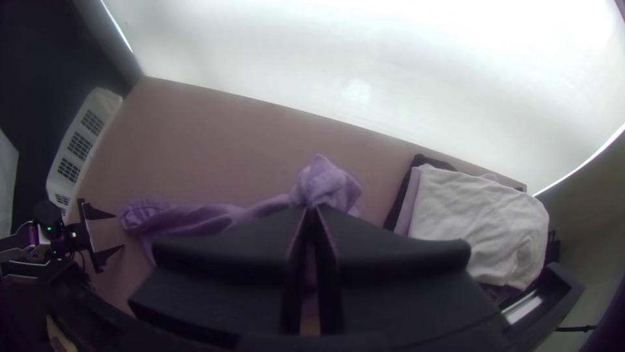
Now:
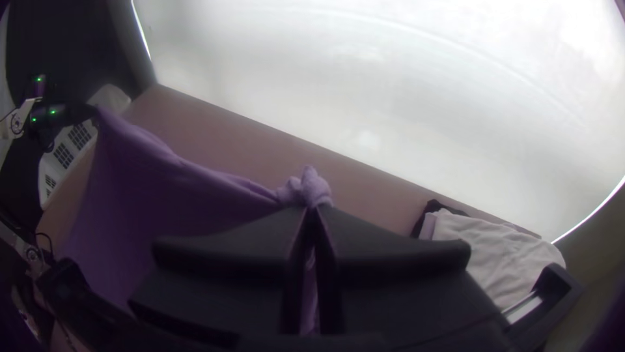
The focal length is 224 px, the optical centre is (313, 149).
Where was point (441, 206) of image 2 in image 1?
[425, 161]
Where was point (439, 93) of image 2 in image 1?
[416, 55]
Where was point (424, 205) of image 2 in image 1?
[411, 159]
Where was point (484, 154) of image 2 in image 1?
[466, 108]
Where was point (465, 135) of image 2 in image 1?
[446, 92]
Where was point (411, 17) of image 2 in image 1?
out of view
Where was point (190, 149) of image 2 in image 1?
[190, 135]
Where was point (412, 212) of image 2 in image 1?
[399, 167]
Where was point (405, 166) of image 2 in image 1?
[392, 122]
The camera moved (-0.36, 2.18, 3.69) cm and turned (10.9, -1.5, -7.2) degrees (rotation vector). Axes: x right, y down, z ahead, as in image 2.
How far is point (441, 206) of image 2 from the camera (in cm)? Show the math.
In image 1: (425, 161)
Lens distortion: too large to triangulate
Depth ≈ 30.9 cm
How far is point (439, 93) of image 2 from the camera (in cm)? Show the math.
In image 1: (416, 55)
Lens distortion: too large to triangulate
Depth ≈ 35.6 cm
